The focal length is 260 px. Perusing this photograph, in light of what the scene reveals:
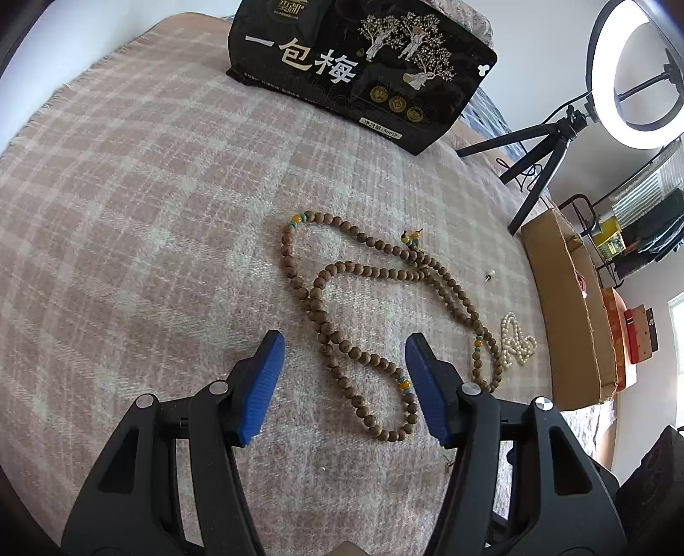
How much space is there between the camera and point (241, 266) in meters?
0.130

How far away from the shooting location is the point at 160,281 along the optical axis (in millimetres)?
107

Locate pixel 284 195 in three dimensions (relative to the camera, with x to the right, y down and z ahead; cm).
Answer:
(-3.7, -4.7, 16.1)

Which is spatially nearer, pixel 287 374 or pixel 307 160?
pixel 287 374

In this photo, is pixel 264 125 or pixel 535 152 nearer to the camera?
pixel 264 125

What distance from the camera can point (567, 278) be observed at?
0.721 feet

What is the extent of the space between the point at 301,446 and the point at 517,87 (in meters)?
1.868

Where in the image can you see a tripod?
(564, 131)

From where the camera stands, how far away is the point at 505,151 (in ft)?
1.761

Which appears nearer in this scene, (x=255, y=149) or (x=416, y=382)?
(x=416, y=382)

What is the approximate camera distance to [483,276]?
0.220 metres

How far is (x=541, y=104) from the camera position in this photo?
3.512ft

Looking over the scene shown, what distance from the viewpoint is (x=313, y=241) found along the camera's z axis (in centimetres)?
15.7

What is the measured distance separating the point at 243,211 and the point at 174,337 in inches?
3.19

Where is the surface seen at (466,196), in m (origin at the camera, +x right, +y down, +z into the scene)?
(0.141, -0.083, 0.269)

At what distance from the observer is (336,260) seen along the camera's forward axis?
158 mm

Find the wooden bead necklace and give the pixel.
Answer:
[358,269]

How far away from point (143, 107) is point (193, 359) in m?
0.201

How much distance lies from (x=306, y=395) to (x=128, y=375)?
0.289 feet
